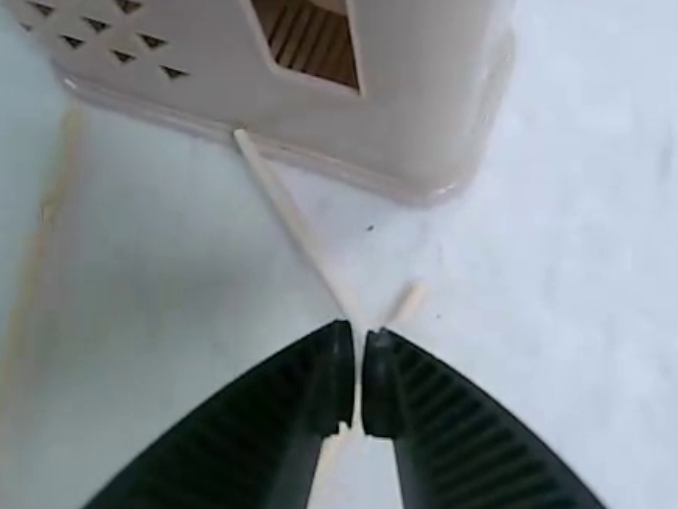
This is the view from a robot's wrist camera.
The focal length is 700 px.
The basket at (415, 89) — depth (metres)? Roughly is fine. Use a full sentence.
Looking through the camera, the basket at (415, 89) is about 0.16 metres away.
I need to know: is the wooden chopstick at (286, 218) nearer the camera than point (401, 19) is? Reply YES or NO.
NO
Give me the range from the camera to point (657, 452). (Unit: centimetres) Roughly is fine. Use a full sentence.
From where the picture was taken, point (657, 452) is about 19 centimetres away.
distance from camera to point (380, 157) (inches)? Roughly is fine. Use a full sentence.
Relative to the camera, point (380, 157) sits at a depth of 8 inches.
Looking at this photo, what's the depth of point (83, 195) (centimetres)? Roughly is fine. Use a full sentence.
Point (83, 195) lies at roughly 23 centimetres from the camera.
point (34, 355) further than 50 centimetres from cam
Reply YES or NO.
NO
